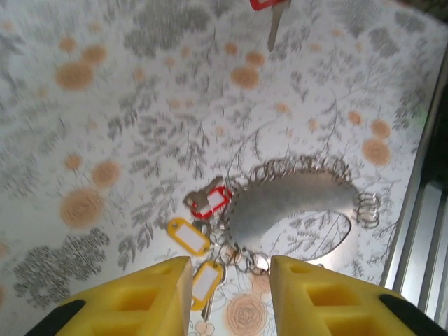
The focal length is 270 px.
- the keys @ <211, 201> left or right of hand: Left.
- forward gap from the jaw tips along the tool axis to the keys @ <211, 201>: 184 millimeters.
